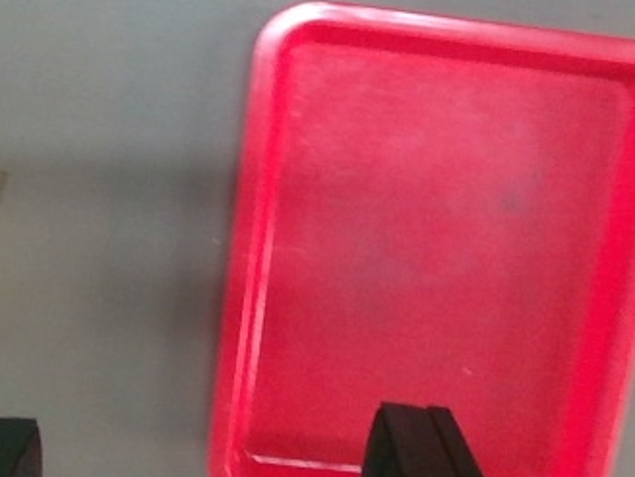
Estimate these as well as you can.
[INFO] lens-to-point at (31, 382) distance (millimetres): 501
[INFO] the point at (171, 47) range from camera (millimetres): 456
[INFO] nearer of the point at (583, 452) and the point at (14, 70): point at (14, 70)
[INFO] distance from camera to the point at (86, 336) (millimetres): 496
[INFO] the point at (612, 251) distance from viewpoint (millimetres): 502
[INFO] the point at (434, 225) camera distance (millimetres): 497
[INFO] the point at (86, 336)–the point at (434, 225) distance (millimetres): 242
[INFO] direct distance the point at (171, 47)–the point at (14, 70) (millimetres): 100
